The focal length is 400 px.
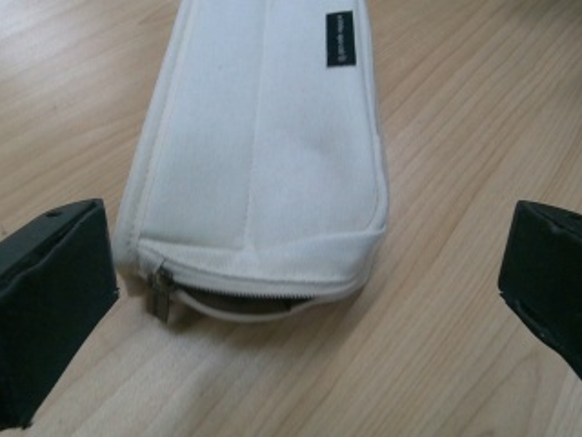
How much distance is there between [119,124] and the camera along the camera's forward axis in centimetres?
21.3

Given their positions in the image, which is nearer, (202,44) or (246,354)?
(246,354)

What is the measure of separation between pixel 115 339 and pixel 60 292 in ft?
0.319

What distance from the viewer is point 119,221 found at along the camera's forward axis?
170 millimetres

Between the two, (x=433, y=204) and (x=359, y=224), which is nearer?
(x=359, y=224)

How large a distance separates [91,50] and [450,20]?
0.795 feet

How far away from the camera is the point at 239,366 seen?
156 millimetres

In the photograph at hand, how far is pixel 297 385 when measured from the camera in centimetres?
15.4

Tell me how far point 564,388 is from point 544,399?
0.010m

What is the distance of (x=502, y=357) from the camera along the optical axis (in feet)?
0.542

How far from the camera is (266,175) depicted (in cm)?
17.8

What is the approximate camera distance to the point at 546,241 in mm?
78

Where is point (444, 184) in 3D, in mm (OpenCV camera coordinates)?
(80, -18, 207)

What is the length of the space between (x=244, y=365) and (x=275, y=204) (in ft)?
0.219

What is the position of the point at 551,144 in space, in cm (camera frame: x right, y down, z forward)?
(14.9, -4.2, 22.7)

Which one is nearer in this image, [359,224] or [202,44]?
[359,224]

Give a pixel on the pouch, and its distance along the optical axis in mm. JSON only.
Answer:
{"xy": [260, 155], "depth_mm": 183}

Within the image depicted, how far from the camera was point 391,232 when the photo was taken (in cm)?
19.1
